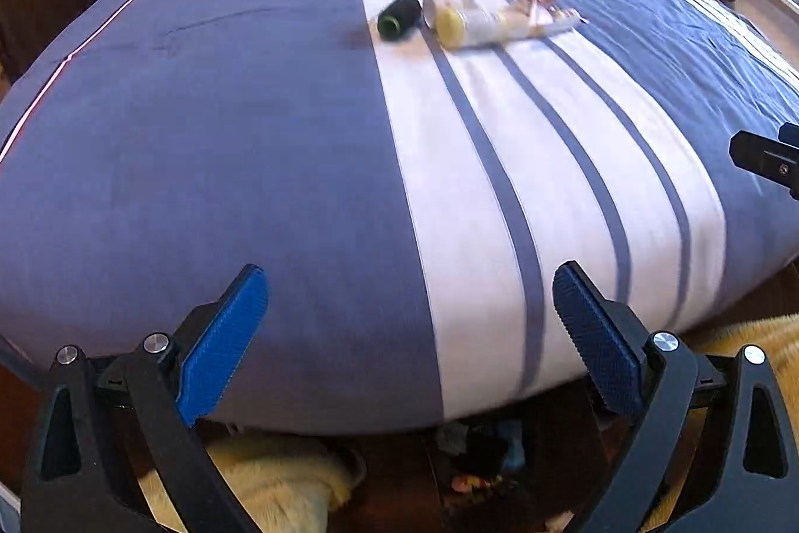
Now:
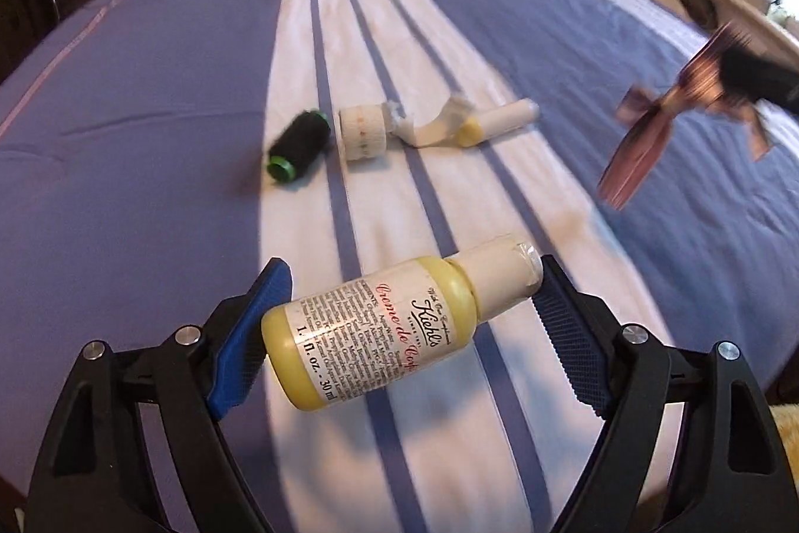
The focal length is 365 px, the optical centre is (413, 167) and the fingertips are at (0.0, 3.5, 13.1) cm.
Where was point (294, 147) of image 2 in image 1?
[400, 13]
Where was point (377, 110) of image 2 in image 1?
[458, 0]
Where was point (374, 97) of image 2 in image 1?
out of view
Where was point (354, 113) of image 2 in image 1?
out of view
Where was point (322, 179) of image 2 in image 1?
[420, 41]
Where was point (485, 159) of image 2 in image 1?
[545, 45]
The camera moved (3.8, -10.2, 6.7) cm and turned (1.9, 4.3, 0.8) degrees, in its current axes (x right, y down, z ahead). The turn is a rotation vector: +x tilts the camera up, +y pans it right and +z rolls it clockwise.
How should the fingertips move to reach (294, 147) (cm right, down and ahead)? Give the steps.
In image 1: (400, 13)
Lens distortion: too large to triangulate
Depth ≈ 20.9 cm
Right of the camera ≈ -7.1 cm
Down from the camera ≈ -1.2 cm
Offset = (right, down, depth) - fingertips = (-7.1, -1.2, 20.9) - (0.0, 3.5, 13.1) = (-7.1, -4.7, 7.8) cm
Is that point where the fingertips would close? no
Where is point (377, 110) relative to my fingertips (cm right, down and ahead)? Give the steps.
In image 1: (458, 0)
Lens distortion: too large to triangulate
Depth ≈ 22.1 cm
Right of the camera = (x - centre x) × depth / focal length = (377 - 413) × 22.1 / 365 = -2.2 cm
Down from the camera = (y - centre y) × depth / focal length = (110 - 167) × 22.1 / 365 = -3.5 cm
Offset = (right, down, depth) - fingertips = (-2.2, -3.5, 22.1) - (0.0, 3.5, 13.1) = (-2.2, -7.0, 9.0) cm
Is that point where the fingertips would close? no
